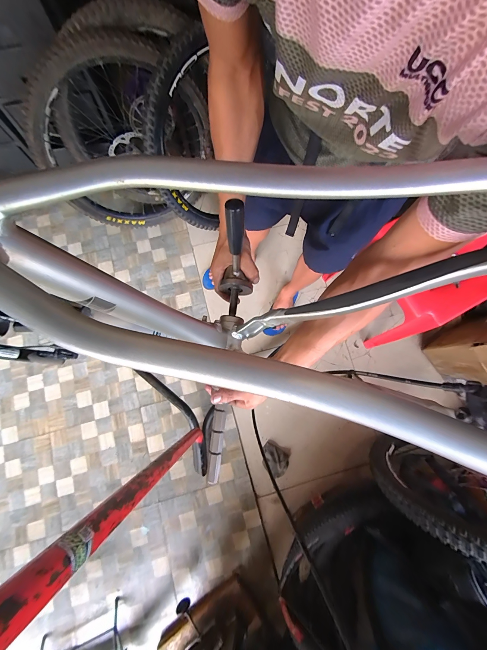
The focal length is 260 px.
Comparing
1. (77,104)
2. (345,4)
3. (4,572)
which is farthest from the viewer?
(4,572)

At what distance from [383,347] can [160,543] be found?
4.178 ft

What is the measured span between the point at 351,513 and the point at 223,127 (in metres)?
1.05

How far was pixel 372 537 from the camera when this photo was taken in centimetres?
82.2

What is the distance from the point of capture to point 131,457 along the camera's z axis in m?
1.14

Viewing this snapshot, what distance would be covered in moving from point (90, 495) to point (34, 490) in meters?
0.24

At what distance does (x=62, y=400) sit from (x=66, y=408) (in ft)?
0.14

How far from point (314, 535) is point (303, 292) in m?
0.94

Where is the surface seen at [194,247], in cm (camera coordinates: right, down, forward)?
(-24.4, -38.3, 131.5)

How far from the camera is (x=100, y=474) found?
1110mm

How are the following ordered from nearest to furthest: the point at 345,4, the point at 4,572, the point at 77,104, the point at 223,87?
the point at 345,4, the point at 223,87, the point at 77,104, the point at 4,572

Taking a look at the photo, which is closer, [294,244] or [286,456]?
[286,456]

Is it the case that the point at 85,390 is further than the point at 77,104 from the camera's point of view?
Yes

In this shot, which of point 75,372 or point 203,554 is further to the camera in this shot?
point 75,372

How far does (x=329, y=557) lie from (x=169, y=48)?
1.65m

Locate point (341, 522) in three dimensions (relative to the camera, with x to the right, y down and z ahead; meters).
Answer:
(0.306, 0.615, 0.823)

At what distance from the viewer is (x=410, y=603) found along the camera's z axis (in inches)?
26.37

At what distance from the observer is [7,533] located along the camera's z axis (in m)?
1.06

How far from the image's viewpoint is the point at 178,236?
4.316 feet

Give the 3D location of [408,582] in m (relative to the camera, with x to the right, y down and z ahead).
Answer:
(0.437, 0.683, 0.700)

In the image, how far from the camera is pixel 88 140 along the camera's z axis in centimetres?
101.6

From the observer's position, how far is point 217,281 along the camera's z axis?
499 mm

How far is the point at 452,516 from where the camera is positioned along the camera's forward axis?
0.69m
